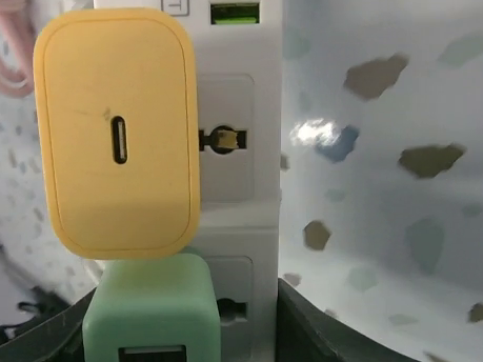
Input: Suppose the photo is turned upside down. Does the white power strip at (239,53) end up nearer the bottom than the green USB plug at (153,344)?
Output: Yes.
Input: To push the yellow plug at (117,108) away from the white power strip at (239,53), which side of the yellow plug at (117,108) does my hand go on, right or left, from the camera's view?
Output: Right.
Input: If I drag the yellow plug at (117,108) straight toward the white power strip at (239,53), which way does it move in the image, left or right?
Output: Right.
